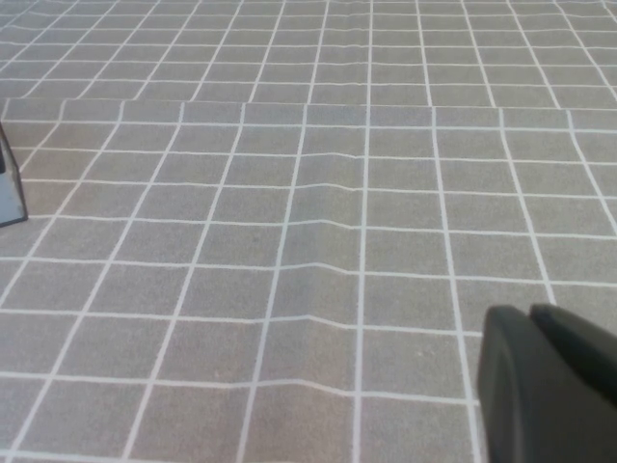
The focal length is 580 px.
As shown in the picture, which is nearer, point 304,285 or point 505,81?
point 304,285

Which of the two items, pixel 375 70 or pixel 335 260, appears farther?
pixel 375 70

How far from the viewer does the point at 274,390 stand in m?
0.273

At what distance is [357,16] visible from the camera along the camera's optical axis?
25.04 inches

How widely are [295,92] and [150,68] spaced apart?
152 millimetres

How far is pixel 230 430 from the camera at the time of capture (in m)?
0.259

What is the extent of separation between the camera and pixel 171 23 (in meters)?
0.651

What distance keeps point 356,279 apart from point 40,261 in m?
0.187

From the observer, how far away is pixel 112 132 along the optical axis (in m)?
0.467

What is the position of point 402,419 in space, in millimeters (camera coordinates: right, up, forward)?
(42, -77, 260)

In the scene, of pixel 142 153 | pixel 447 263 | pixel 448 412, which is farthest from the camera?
pixel 142 153

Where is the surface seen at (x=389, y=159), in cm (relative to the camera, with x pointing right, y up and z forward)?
(6.0, 6.1, 42.0)

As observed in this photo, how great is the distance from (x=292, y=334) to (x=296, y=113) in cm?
23.5

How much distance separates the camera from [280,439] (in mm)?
254

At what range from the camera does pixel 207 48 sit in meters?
0.593

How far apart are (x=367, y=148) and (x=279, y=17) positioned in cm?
29.1

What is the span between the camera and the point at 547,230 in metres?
0.354
